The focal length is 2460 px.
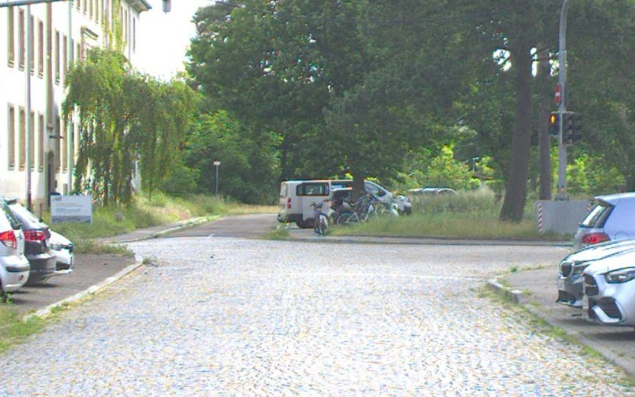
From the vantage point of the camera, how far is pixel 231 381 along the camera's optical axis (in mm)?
18685

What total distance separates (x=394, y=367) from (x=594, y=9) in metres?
50.6

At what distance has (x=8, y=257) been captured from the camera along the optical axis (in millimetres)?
29452

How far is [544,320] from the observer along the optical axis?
28920mm

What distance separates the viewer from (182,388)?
1832cm

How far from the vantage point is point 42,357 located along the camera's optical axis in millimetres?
21968

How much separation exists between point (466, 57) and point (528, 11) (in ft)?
7.93

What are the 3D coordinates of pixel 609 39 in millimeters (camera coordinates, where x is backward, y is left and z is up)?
(-69823, -8297, 4468)

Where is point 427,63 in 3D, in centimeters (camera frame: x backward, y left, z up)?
(-7228, -325, 394)

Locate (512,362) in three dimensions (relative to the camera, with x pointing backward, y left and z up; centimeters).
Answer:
(-2164, -172, -144)

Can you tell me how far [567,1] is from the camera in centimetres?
7100

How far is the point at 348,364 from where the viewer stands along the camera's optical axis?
2060cm

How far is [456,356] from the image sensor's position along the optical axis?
21.9 metres

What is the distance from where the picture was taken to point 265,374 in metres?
19.5

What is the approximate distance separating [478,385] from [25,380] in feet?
11.8
